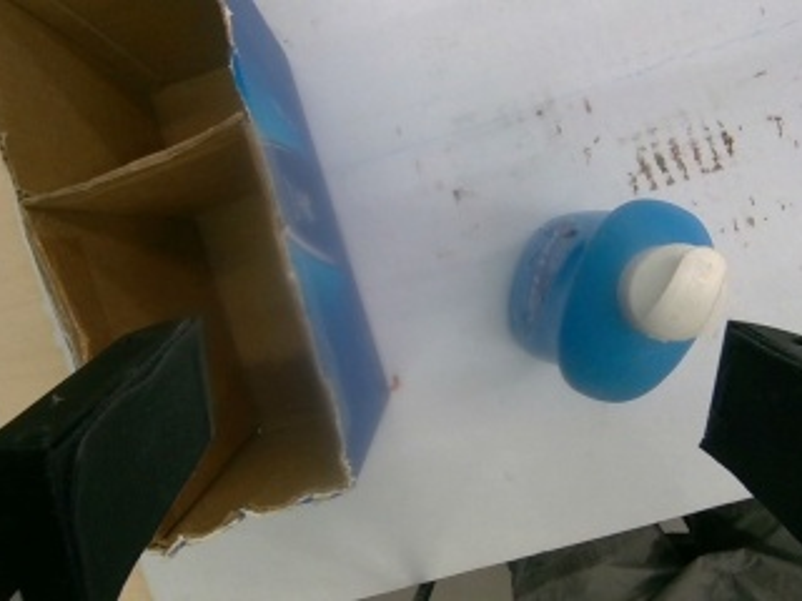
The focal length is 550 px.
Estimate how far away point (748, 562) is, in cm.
48.1
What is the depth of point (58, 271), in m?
0.222
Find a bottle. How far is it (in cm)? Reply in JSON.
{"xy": [617, 294], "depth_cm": 19.3}
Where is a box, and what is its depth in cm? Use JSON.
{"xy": [126, 239], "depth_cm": 27.9}
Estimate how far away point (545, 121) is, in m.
0.362
